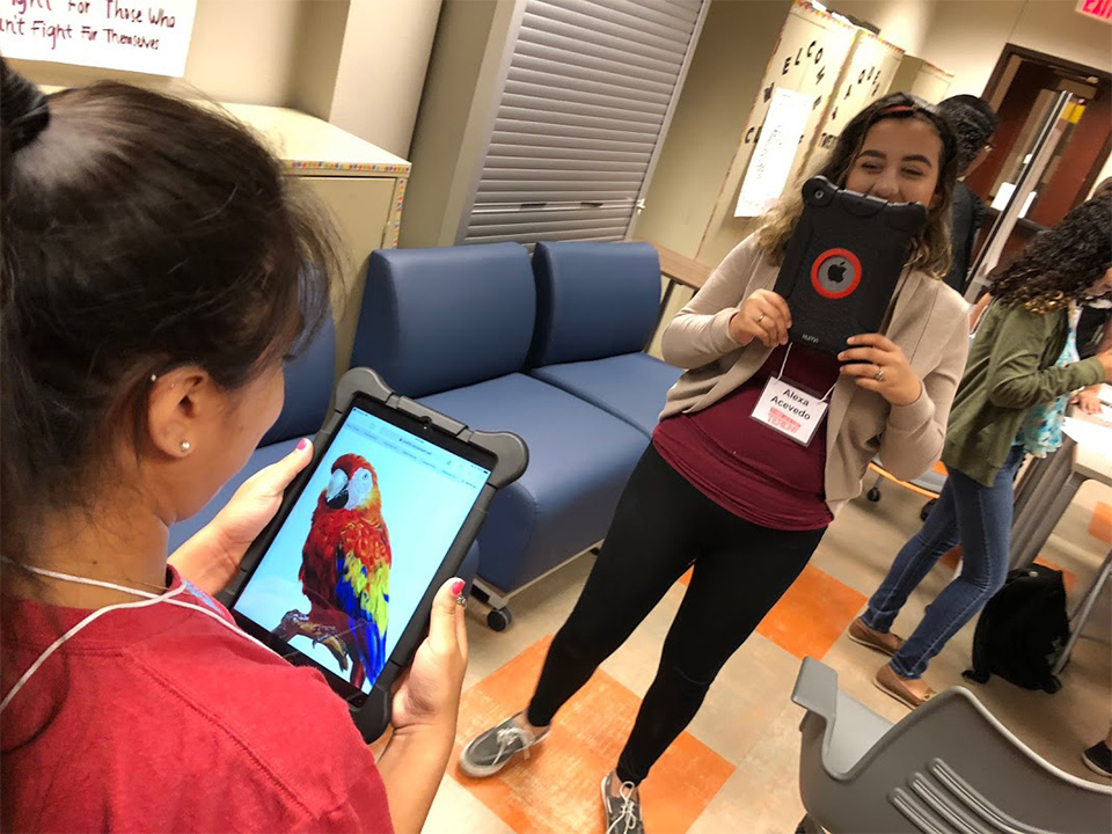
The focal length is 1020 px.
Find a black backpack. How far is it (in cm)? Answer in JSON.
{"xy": [1023, 630], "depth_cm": 306.0}
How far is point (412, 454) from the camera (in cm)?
145.3
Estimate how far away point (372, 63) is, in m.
2.65
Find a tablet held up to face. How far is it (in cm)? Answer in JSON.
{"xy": [845, 264], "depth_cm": 159.5}
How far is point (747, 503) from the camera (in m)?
1.66
